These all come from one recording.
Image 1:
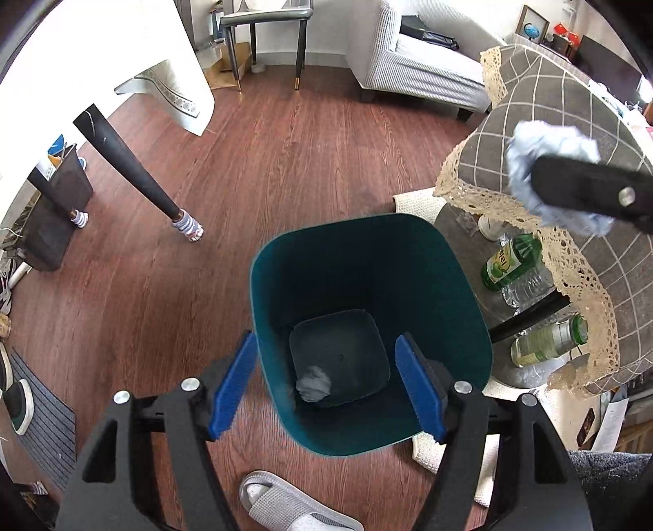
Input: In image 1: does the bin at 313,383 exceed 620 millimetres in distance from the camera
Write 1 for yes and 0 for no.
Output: 0
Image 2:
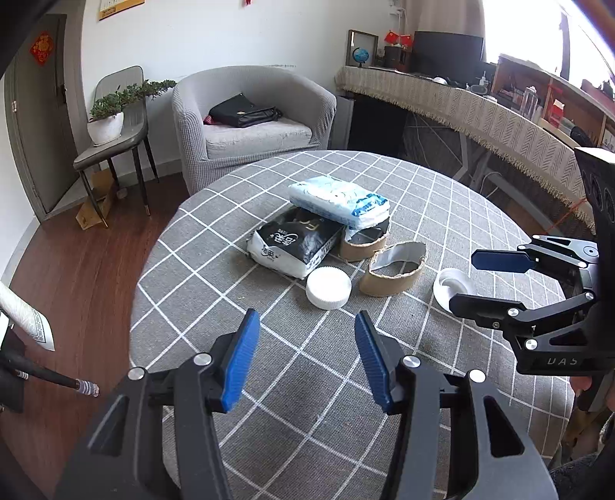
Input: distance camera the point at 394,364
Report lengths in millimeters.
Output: 76 millimetres
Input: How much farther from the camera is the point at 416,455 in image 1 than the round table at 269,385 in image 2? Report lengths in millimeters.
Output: 244 millimetres
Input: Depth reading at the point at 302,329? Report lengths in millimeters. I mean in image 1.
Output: 480 millimetres
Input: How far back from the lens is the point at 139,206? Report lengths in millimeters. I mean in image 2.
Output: 1102 millimetres
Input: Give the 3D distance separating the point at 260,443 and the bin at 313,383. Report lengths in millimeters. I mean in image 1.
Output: 166 millimetres
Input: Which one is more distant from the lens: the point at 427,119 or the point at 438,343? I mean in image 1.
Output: The point at 427,119
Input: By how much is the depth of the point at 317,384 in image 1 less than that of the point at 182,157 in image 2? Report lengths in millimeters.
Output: 386 millimetres
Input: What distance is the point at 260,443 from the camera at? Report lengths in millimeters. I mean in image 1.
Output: 385 millimetres
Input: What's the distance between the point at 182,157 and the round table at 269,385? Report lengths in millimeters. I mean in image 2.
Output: 974 millimetres
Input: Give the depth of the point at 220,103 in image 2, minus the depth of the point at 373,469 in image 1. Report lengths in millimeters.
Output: 697 millimetres
